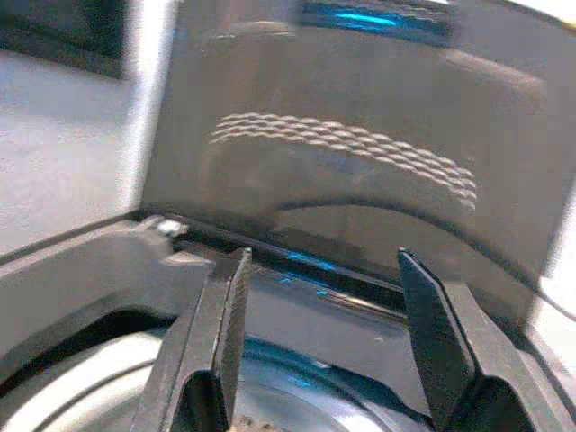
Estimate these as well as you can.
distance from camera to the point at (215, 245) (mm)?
372 millimeters.
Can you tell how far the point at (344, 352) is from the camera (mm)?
344 millimeters.
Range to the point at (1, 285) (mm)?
274 millimeters.
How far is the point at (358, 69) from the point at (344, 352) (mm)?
263 millimeters.
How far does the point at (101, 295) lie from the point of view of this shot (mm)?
357 millimeters.
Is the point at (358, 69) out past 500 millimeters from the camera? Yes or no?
No.
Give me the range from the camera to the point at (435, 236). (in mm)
331 millimeters.
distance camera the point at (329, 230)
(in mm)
359 millimeters.
